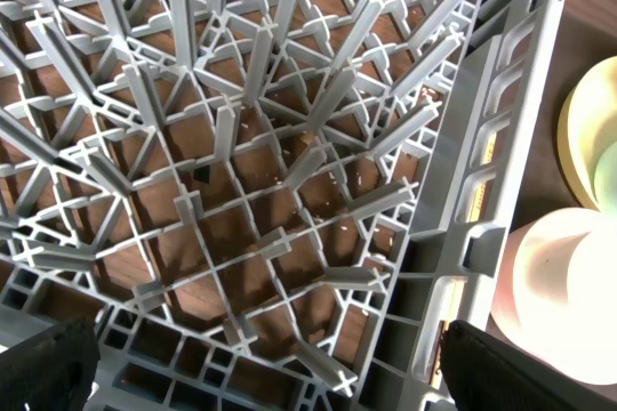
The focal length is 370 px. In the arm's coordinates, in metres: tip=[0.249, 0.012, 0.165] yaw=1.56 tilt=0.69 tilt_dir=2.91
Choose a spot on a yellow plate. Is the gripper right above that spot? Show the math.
Yellow plate: at (594, 120)
Going straight down, the gripper lands at: (224, 304)
Error right in the picture ≈ 0.322 m
Error up in the picture ≈ 0.159 m
Picture right, in the arm's axes = (cos(yaw), sin(yaw)) = (cos(1.56), sin(1.56)) = (0.011, 1.000)
Picture up, in the arm's axes = (-sin(yaw), cos(yaw)) = (-1.000, 0.011)
Move = error right × picture right + error up × picture up = 0.322 × (0.011, 1.000) + 0.159 × (-1.000, 0.011) = (-0.155, 0.324) m
New position = tip + move = (0.249, 0.012) + (-0.155, 0.324) = (0.094, 0.336) m
Distance to move = √((-0.155)² + 0.324²) = 0.359 m
Lined up (within 0.02 m)? 0.359 ≥ 0.02, so no
